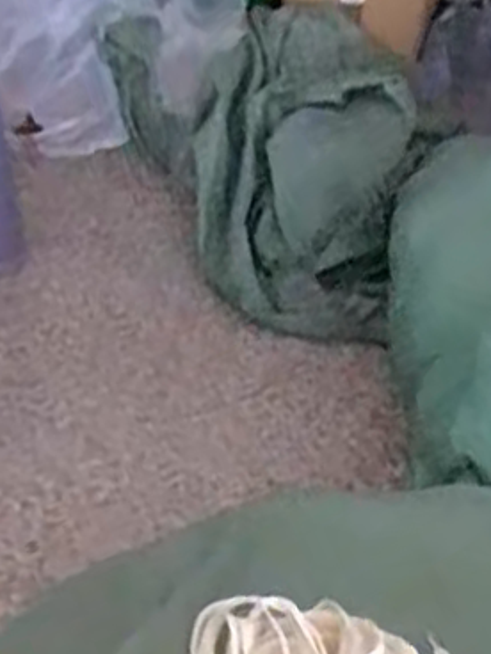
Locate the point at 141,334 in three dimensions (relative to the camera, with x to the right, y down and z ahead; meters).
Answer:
(-0.130, 0.011, 1.395)

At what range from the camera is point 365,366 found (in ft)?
4.32

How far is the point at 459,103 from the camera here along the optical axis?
1.78 meters

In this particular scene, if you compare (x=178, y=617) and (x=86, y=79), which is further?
(x=86, y=79)

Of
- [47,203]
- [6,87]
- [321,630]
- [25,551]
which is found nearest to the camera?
[321,630]

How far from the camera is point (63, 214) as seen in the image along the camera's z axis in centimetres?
156.9

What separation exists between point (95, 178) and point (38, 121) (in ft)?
0.50

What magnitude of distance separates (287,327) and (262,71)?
0.38 metres

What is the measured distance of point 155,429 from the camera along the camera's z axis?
1252mm

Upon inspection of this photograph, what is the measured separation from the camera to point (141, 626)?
0.60 meters

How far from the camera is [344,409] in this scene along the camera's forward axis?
1273 millimetres

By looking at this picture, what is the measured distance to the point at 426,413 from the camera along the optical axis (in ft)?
3.39

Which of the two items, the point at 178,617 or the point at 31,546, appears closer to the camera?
the point at 178,617

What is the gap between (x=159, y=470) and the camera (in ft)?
3.94

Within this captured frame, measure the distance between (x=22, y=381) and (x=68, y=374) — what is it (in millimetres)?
55

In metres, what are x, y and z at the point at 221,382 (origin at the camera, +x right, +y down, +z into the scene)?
(-0.029, 0.067, 1.324)

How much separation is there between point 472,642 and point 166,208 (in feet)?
3.40

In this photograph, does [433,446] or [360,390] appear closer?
[433,446]

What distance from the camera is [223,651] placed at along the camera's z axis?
1.882ft

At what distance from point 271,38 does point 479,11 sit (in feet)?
1.33

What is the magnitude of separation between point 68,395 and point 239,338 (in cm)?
22.6

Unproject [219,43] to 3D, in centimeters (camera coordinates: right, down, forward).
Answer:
(-3.6, -39.3, 160.9)

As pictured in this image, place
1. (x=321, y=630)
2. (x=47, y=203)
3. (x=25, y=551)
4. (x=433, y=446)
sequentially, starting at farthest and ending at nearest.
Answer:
(x=47, y=203) → (x=25, y=551) → (x=433, y=446) → (x=321, y=630)
